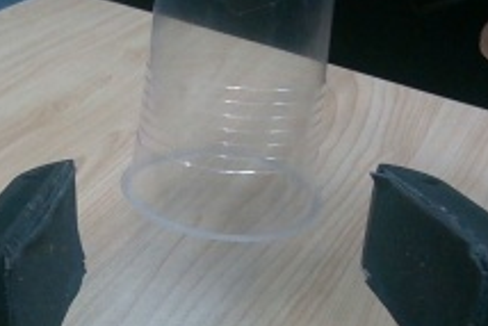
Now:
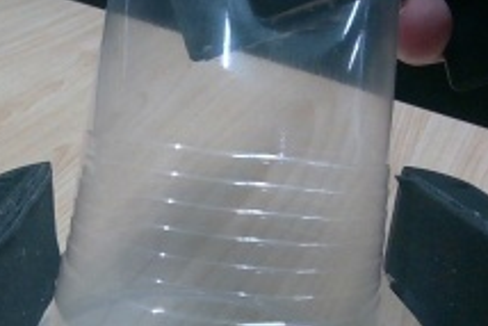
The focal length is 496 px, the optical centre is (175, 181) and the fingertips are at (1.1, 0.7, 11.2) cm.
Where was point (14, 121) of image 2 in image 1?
[73, 112]
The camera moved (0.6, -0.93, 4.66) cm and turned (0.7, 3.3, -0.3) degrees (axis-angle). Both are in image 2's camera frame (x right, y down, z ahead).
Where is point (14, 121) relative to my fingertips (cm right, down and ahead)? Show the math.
In image 1: (73, 112)
Lens distortion: small
Without the rotation = (73, 112) rotated by (-0.7, -3.3, 0.3) degrees = (43, 117)
Parallax in x = 43 - 14 = 29 px
Pixels from centre = 43 - 175 = -132 px
Depth = (focal length * move right - pixels from centre * move ahead) / parallax = (496 * 0.6 - (-132) * 4.66) / 29 = (297.6 - (-615.12)) / 29 = 912.72 / 29 = 31.5 cm
Right of the camera = (x - centre x) * depth / focal length = (14 - 175) * 31.5 / 496 = -10.2 cm
Down from the camera = (y - centre y) * depth / focal length = (121 - 181) * 31.5 / 496 = -3.8 cm
From the fingertips = (right, down, depth) - fingertips = (-10.2, -3.8, 31.5) - (1.1, 0.7, 11.2) = (-11.3, -4.5, 20.3) cm
Between the fingers? no
